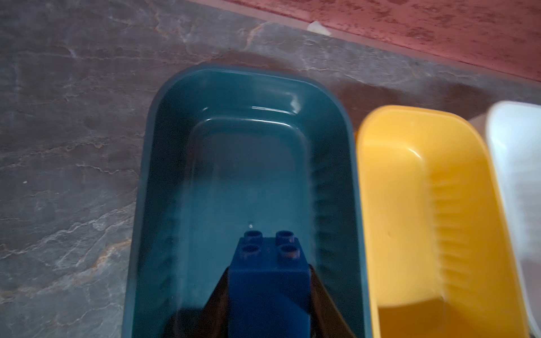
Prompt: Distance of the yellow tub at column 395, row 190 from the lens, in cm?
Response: Approx. 24.2 cm

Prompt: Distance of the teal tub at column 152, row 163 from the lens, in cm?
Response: Approx. 13.2 cm

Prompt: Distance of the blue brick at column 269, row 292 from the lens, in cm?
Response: Approx. 7.1 cm

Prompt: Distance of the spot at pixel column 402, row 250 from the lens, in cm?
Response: Approx. 22.9 cm

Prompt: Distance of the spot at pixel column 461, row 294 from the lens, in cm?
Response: Approx. 21.5 cm

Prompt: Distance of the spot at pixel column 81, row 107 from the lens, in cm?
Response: Approx. 18.5 cm

